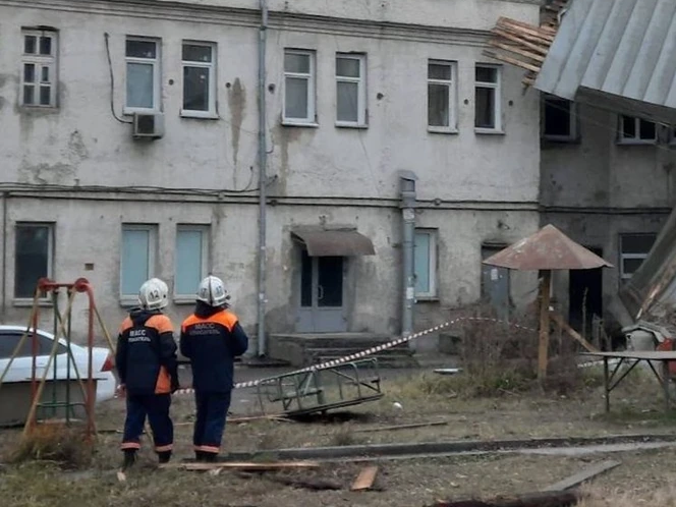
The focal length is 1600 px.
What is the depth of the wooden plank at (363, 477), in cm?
1347.7
